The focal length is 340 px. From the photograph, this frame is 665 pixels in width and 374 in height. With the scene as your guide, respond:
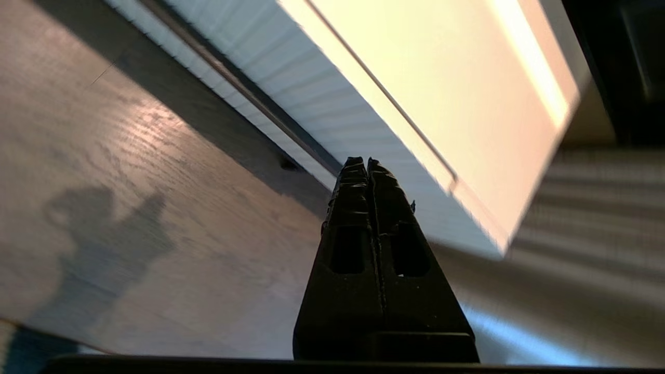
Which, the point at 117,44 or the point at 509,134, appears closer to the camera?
the point at 509,134

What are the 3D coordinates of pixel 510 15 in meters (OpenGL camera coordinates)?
(0.195, 0.191, -0.367)

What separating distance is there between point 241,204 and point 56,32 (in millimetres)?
385

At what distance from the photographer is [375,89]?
284 mm

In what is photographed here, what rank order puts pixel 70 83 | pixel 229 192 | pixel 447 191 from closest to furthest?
pixel 447 191, pixel 70 83, pixel 229 192

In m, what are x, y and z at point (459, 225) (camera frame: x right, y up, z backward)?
(0.143, -0.043, -0.385)

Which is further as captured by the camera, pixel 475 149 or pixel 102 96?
pixel 102 96

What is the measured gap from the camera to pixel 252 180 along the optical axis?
662 millimetres

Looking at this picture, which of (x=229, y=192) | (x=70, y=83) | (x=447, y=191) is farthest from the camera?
(x=229, y=192)

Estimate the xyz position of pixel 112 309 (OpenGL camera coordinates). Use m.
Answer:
(-0.372, -0.203, -0.557)

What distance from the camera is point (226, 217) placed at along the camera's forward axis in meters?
0.642

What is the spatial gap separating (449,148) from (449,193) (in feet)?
0.147

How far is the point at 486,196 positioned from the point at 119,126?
555 millimetres

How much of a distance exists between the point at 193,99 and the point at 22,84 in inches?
9.05

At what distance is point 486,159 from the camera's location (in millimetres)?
362

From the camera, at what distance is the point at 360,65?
0.275 meters

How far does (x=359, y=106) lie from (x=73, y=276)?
1.759 ft

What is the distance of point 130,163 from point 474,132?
1.723ft

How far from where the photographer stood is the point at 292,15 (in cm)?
24.4

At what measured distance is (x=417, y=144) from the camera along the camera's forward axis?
0.311 m

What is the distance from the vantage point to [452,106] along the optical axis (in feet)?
1.080

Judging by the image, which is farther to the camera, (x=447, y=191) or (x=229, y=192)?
(x=229, y=192)

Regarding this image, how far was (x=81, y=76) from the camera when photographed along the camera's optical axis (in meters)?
0.509
